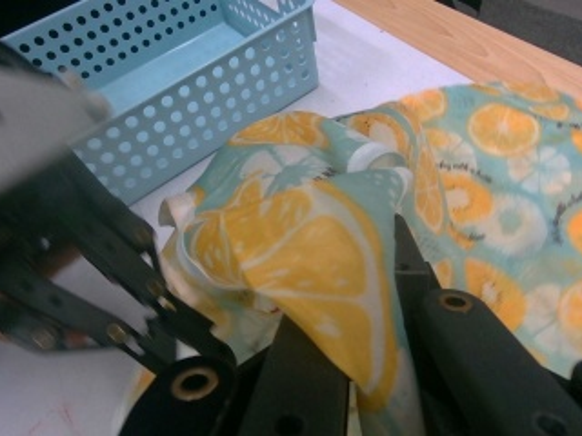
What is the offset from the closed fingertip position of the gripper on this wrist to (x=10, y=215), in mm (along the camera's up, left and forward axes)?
(7, 118, 38)

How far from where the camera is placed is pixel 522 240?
220 millimetres

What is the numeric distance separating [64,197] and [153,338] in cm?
6.4

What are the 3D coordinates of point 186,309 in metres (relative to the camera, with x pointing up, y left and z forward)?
(-0.036, 0.040, 0.158)

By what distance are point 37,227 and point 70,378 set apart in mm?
165

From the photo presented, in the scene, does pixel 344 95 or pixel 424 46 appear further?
pixel 424 46

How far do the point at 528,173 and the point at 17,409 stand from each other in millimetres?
363

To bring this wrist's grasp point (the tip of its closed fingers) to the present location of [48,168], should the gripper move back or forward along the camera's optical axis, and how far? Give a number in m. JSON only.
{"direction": "forward", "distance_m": 0.045}

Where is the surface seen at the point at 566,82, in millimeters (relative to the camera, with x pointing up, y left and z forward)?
(123, -250, 335)

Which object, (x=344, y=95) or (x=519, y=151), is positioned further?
(x=344, y=95)

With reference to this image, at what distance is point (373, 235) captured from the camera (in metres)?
0.08

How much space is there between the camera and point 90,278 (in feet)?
1.03

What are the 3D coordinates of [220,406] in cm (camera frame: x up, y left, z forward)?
(-2.5, 0.9, 5.3)

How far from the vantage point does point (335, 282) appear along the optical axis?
69mm

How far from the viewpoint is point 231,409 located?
56 millimetres

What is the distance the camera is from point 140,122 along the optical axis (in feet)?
0.98

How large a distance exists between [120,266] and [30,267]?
30 mm

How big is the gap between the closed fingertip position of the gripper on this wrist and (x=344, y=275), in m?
0.04

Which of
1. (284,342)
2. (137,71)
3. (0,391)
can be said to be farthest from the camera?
(137,71)

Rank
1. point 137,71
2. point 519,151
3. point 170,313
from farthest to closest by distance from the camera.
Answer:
point 137,71 → point 519,151 → point 170,313

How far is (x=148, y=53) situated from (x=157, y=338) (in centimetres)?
40.9

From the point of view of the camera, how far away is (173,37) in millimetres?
471

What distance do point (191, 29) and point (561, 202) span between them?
0.43 m

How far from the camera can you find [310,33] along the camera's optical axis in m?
0.33

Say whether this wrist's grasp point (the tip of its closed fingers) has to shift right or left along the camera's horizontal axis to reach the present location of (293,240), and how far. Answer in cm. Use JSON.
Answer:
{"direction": "left", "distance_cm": 1.8}

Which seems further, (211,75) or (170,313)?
(211,75)

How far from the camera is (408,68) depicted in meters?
0.37
